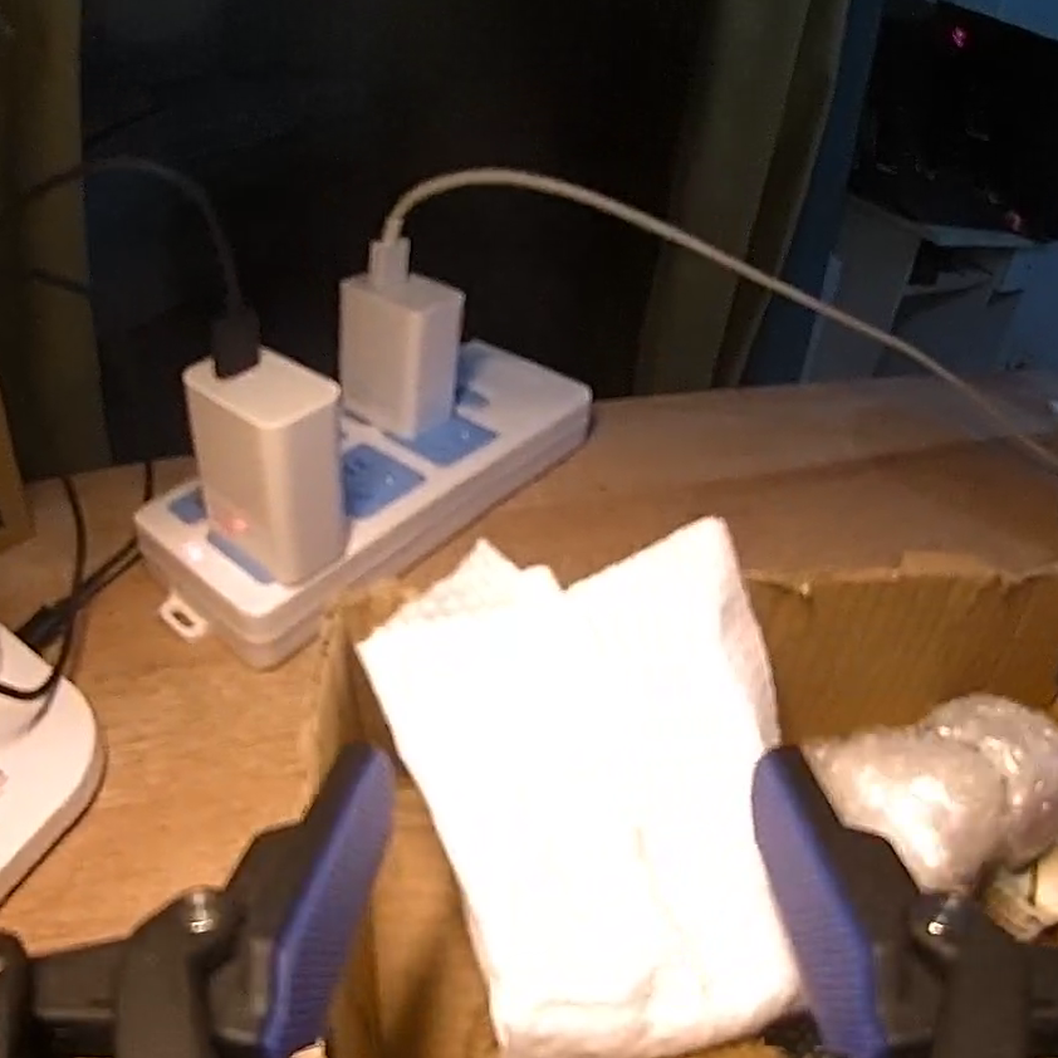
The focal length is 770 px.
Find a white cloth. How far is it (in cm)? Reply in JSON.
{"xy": [581, 736], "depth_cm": 14.4}
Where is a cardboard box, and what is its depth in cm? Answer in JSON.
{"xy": [881, 646], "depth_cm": 20.8}
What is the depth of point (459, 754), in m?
0.15
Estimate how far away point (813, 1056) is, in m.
0.14
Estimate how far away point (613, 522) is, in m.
0.31
